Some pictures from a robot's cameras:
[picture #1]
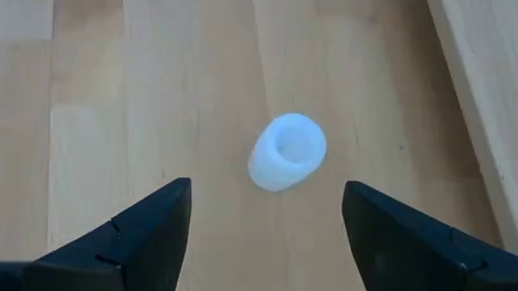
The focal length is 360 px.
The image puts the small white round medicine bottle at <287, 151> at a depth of 0.174m.
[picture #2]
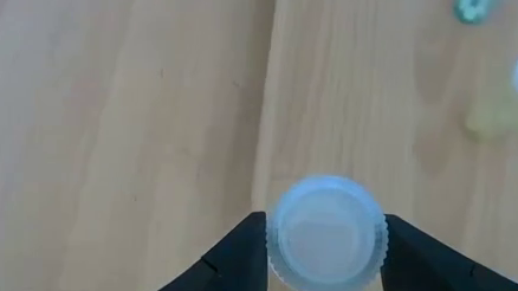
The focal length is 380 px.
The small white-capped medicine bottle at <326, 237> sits 0.096m from the camera.
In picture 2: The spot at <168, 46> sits 0.300m from the camera.
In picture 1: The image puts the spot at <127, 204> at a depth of 0.213m.
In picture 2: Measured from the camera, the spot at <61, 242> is 0.255m away.
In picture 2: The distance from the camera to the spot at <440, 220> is 0.210m.
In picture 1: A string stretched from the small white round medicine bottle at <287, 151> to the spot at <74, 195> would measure 0.132m.
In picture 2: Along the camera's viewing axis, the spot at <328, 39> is 0.249m out.
